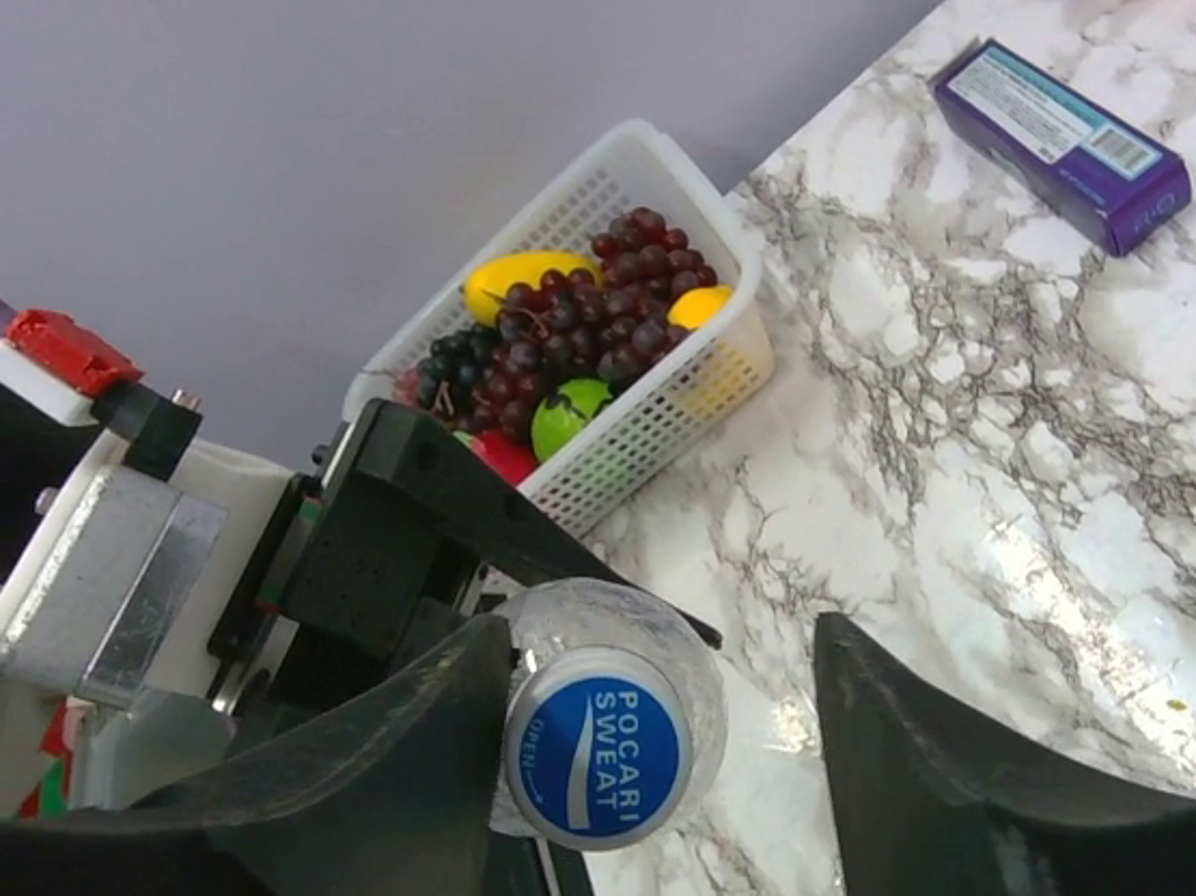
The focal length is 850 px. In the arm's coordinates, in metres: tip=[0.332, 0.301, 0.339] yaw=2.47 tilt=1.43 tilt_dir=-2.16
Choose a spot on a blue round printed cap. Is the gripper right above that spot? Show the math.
Blue round printed cap: pixel (598, 750)
Spot straight below the gripper: (675, 642)
Error right in the picture ≈ -0.004 m
Error up in the picture ≈ -0.022 m
Picture right, in the arm's axes = (cos(yaw), sin(yaw)) = (cos(2.47), sin(2.47)) = (-0.783, 0.622)
Picture up, in the arm's axes = (-sin(yaw), cos(yaw)) = (-0.622, -0.783)
Move = error right × picture right + error up × picture up = -0.004 × (-0.783, 0.622) + (-0.022) × (-0.622, -0.783) = (0.017, 0.015) m
Goal = tip + move = (0.332, 0.301) + (0.017, 0.015) = (0.349, 0.316) m
Length of the move = √(0.017² + 0.015²) = 0.023 m
Lined up (within 0.02 m)? 0.023 ≥ 0.02, so no
